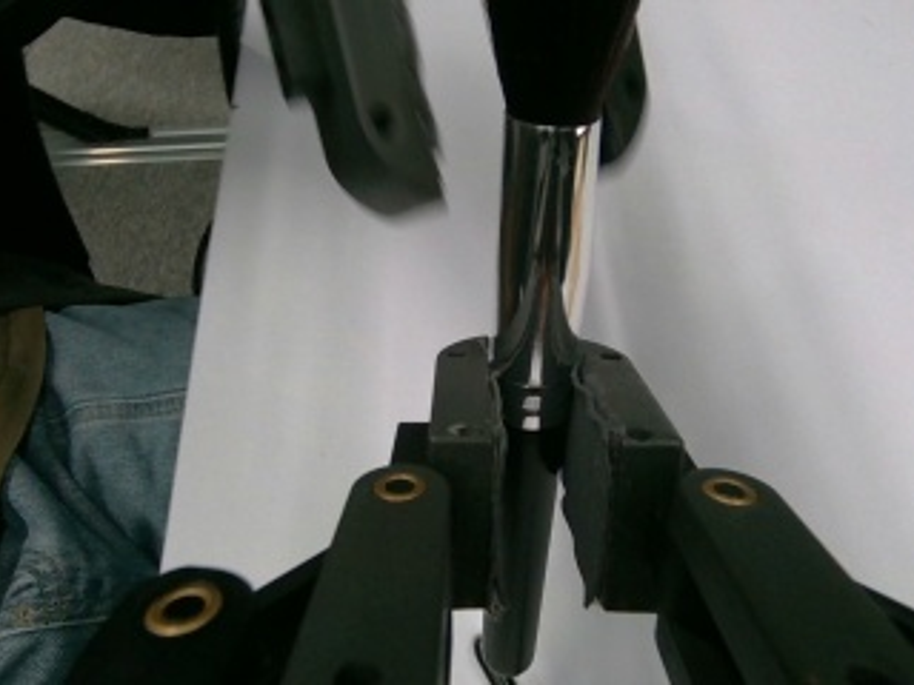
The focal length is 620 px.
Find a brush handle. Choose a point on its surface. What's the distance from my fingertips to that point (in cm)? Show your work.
Where the fingertips would meet: pixel (513, 390), depth ~ 11.2 cm
Brush handle: pixel (561, 38), depth ~ 6.7 cm
Ahead = object depth - fingertip depth = 6.7 - 11.2 = -4.5 cm
Right of the fingertips ~ 0.2 cm
Down from the fingertips ~ -4.1 cm
Distance = sqrt(ahead**2 + right**2 + down**2) = sqrt((-4.5)**2 + 0.2**2 + (-4.1)**2) = 6.1 cm
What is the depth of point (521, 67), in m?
0.071
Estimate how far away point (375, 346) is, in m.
0.211
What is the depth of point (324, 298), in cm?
22.1
